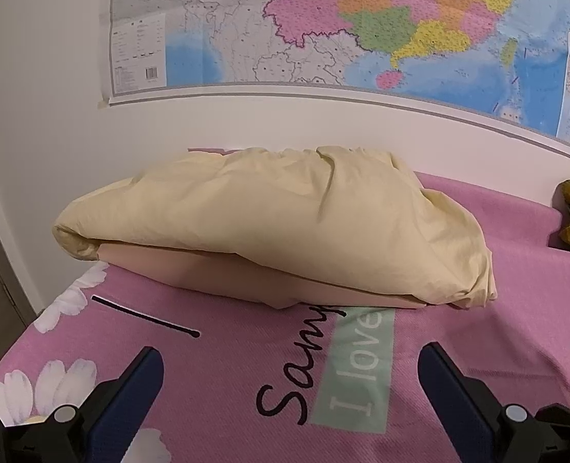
What depth would a depth sensor at the camera report for point (237, 137)?
The distance between the lens and point (237, 137) is 18.7 inches.
Tell me how far into the scene point (31, 116) sits, measured from the camera.
Point (31, 116) lies at roughly 22.1 inches from the camera.
How much distance separates the camera from point (397, 462)?
The distance from the camera to point (397, 462) is 5.3 inches.
Note to self: check how much farther point (511, 100) is from the camera than point (391, 330).
The camera's distance to point (511, 100) is greater than its distance to point (391, 330) by 4.6 inches.
